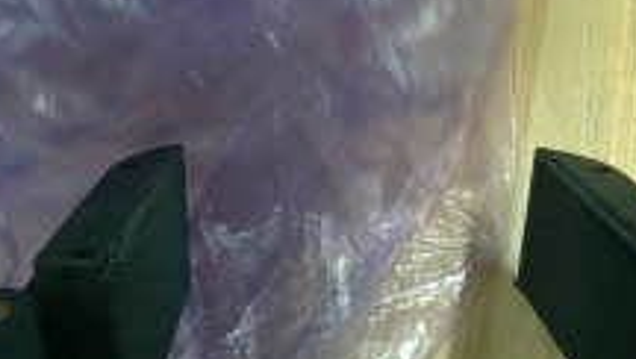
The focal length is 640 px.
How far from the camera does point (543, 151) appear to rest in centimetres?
9.7

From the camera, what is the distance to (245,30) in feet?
0.412

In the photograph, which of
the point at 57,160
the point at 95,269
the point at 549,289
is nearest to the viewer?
the point at 95,269

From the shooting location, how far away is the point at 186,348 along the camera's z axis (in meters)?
0.094

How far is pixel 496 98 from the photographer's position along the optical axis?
0.379ft

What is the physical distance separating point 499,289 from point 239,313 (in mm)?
39

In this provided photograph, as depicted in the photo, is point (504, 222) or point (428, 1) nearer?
point (504, 222)

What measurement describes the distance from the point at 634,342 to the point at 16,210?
9.8 cm

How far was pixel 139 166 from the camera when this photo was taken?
9.5 cm

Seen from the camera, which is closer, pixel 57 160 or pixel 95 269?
pixel 95 269

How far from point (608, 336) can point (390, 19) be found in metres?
0.072

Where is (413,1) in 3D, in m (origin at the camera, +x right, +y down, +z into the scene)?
(0.019, -0.036, 0.129)

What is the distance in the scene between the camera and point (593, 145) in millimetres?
115

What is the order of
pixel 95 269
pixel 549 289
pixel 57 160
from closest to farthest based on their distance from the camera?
1. pixel 95 269
2. pixel 549 289
3. pixel 57 160

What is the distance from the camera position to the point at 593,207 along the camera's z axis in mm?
83

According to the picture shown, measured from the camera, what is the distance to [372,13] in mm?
126

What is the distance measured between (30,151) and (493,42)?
0.293ft

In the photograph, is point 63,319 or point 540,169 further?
point 540,169

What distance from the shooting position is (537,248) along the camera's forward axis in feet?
0.319

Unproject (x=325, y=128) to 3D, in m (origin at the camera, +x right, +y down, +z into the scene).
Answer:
(0.001, -0.009, 0.111)

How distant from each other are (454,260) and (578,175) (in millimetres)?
22

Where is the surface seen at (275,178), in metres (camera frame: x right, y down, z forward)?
(-0.007, 0.000, 0.106)

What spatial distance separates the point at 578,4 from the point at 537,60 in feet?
0.084
